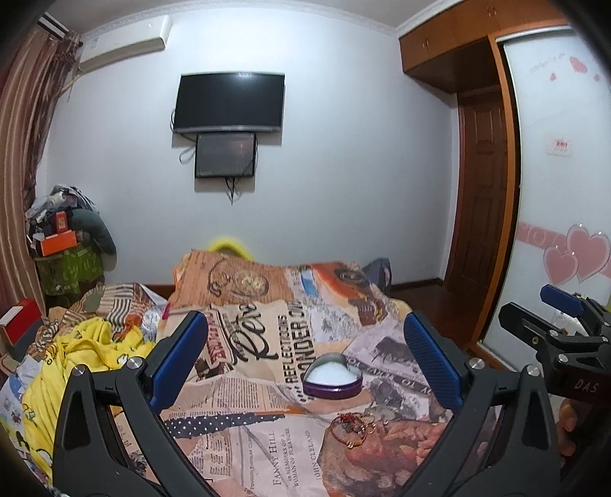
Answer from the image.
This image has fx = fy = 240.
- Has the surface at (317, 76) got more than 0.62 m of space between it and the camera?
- yes
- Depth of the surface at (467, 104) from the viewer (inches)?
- 61.5 in
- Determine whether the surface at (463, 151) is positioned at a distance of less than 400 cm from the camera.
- yes
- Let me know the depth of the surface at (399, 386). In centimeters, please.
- 33.4 cm
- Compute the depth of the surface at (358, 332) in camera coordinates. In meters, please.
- 0.541 m
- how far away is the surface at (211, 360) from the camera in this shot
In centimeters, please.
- 38.5 cm
